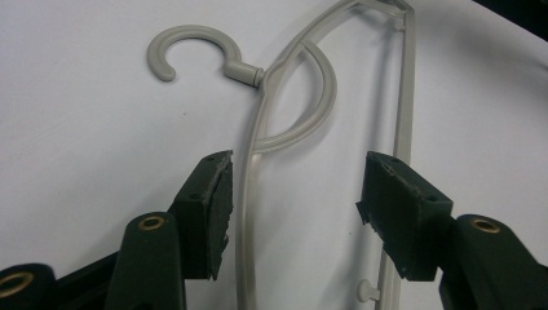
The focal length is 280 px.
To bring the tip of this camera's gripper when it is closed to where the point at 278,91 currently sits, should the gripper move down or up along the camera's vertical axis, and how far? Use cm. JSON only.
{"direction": "up", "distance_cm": 5.6}

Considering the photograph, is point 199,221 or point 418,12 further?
point 418,12

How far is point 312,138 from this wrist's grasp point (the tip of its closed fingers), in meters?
0.089

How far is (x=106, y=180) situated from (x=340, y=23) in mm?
248

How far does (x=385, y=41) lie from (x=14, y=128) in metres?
0.301

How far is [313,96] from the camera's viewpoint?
0.722 feet

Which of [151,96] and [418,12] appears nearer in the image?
[151,96]

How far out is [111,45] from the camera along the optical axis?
0.652 feet

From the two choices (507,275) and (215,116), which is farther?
(215,116)

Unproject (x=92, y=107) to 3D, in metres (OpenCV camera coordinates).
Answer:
(-0.112, -0.029, 0.171)

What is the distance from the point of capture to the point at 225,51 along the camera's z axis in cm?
21.8

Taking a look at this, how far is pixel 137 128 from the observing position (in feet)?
0.561

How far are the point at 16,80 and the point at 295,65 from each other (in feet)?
0.615

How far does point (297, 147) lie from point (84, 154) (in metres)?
0.127

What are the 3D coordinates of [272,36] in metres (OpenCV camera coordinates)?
(-0.002, -0.103, 0.243)

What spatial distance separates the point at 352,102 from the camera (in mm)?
226

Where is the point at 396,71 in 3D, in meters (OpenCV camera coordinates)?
(0.114, -0.078, 0.260)

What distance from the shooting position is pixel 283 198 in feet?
0.561

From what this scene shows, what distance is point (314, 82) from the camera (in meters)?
0.228

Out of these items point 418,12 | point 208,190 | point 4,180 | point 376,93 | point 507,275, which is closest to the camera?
point 507,275

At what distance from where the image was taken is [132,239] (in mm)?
62

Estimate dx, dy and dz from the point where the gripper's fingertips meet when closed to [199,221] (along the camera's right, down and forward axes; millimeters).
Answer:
(-29, 9, -42)

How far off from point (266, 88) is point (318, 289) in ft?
0.457

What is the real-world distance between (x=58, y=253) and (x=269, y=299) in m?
0.103

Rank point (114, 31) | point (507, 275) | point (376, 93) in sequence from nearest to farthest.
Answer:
point (507, 275)
point (114, 31)
point (376, 93)

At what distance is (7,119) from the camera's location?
0.156 metres

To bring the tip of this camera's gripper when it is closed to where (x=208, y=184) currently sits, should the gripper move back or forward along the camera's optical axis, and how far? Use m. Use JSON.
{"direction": "back", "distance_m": 0.034}
